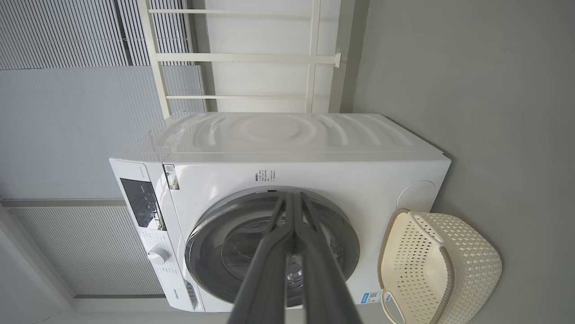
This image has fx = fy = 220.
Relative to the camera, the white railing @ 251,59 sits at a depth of 102.6 cm.
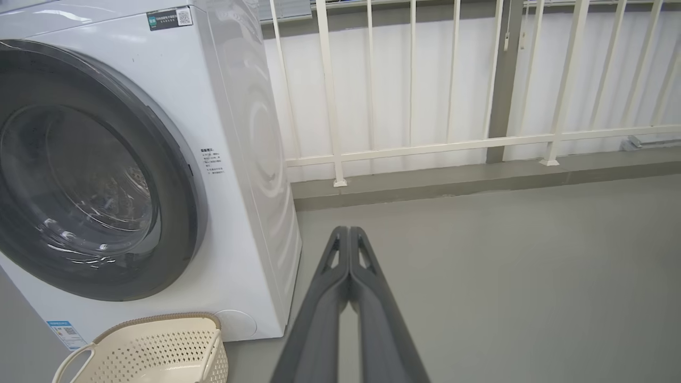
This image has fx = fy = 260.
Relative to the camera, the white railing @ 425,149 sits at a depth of 123.1 cm.
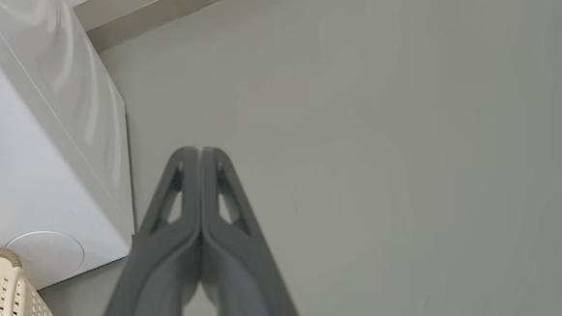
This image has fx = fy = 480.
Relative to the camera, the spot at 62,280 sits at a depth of 62.7 cm.
